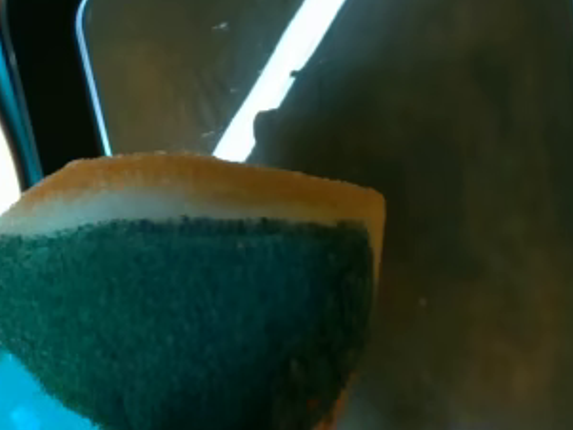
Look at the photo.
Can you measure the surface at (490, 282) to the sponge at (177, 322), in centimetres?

18.4

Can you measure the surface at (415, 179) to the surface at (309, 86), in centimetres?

5.0

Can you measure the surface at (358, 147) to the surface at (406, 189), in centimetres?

2.3

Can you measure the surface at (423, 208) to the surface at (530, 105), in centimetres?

4.8

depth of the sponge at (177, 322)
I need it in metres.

0.072

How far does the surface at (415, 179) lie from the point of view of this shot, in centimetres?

22.8

